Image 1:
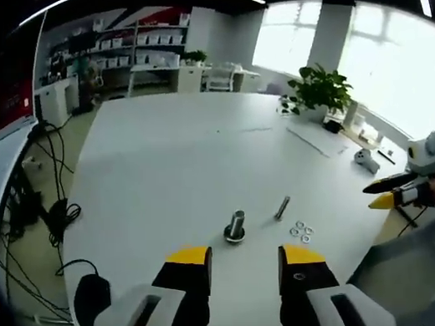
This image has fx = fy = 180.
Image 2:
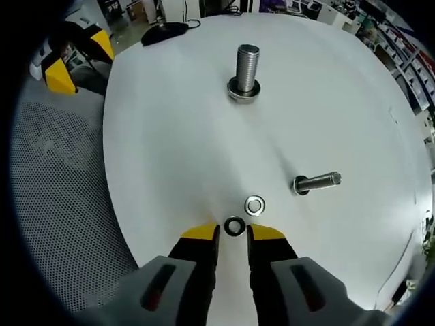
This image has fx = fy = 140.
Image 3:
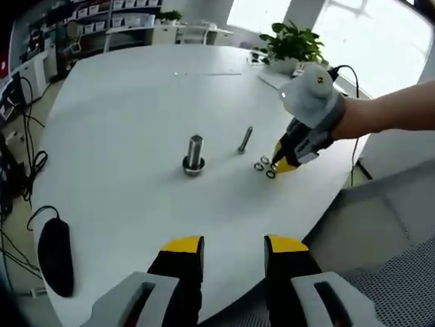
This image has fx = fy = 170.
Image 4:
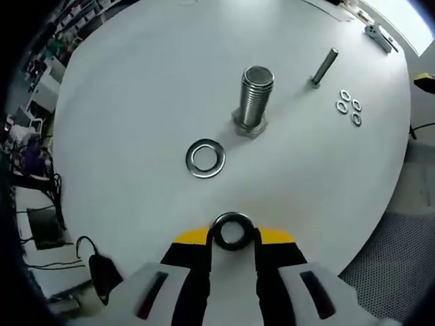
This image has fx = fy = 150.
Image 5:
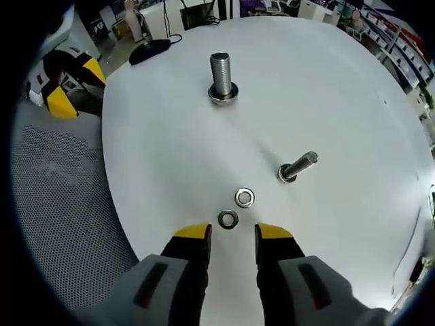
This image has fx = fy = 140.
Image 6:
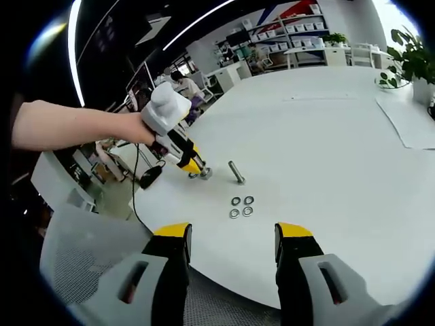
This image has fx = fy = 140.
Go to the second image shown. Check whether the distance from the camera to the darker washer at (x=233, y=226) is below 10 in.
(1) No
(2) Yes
2

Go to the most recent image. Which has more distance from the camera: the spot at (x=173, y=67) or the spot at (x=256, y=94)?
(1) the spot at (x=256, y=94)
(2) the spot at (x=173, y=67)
2

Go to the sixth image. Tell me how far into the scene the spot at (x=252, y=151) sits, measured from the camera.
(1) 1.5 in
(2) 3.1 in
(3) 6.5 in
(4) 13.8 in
4

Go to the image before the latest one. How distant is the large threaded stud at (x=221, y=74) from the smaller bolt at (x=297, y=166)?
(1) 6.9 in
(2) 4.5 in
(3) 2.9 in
2

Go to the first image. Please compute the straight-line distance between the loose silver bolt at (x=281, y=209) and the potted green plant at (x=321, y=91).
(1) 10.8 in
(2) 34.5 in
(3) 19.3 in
2

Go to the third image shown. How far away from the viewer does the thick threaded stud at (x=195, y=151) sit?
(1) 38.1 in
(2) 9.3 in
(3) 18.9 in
2

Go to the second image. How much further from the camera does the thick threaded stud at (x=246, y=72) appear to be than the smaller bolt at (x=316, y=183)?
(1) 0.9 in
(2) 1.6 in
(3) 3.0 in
1

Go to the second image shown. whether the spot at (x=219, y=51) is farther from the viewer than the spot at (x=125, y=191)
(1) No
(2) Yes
2

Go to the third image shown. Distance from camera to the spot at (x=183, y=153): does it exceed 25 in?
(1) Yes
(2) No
2

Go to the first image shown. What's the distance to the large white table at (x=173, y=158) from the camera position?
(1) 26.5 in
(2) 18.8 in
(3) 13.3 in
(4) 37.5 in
2

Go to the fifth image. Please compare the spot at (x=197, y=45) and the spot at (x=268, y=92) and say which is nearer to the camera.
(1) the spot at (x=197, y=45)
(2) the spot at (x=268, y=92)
2

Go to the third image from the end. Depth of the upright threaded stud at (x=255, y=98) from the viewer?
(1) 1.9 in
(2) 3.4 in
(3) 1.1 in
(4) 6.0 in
2

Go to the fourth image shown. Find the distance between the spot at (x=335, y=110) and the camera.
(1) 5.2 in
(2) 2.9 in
1

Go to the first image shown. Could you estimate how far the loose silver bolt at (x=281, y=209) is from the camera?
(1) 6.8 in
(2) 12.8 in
2

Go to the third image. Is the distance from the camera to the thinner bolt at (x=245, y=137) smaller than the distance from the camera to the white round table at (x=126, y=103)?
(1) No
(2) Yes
2

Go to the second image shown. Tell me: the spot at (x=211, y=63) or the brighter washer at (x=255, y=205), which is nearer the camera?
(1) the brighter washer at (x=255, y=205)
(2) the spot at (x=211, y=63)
1

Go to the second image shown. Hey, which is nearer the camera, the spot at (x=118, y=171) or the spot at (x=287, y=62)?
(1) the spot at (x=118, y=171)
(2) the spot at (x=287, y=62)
1

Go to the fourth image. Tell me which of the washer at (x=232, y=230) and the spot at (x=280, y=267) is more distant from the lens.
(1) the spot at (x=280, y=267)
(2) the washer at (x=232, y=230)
2

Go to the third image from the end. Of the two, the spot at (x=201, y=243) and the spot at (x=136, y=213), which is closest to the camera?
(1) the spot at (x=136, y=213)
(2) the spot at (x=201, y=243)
2

